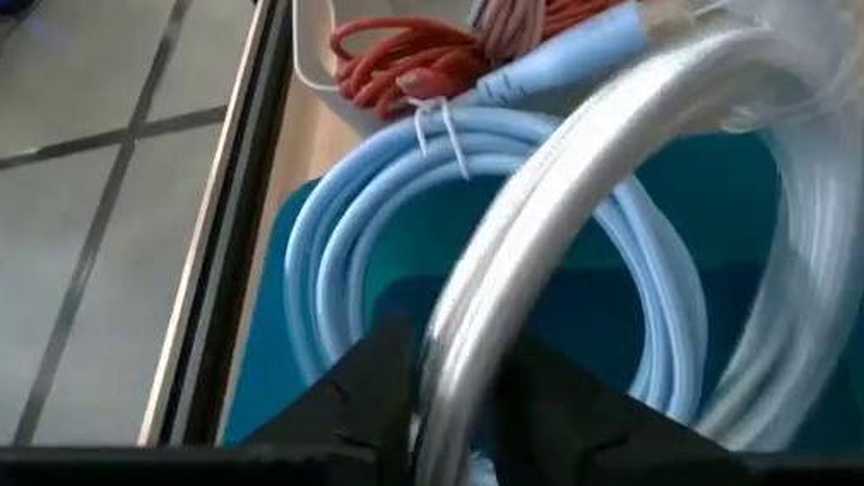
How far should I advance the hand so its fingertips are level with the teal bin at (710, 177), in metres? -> 0.073 m
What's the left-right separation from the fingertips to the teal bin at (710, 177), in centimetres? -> Right 8.6 cm
